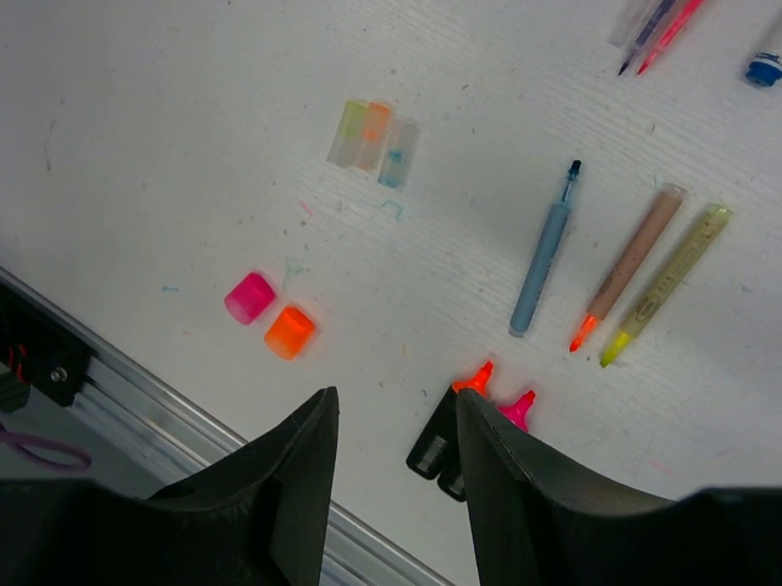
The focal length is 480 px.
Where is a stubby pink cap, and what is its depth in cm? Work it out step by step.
Position in the image: (251, 297)
Edge pixels: (232, 316), (268, 281)
Span in the image = √((268 − 232)² + (316 − 281)²) = 50 px
Real span ≈ 3.6 cm
Depth = focal length × real span / span in the image = 480 × 3.6 / 50 = 34.6 cm
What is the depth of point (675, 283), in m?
0.26
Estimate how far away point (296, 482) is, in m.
0.09
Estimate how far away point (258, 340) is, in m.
0.36
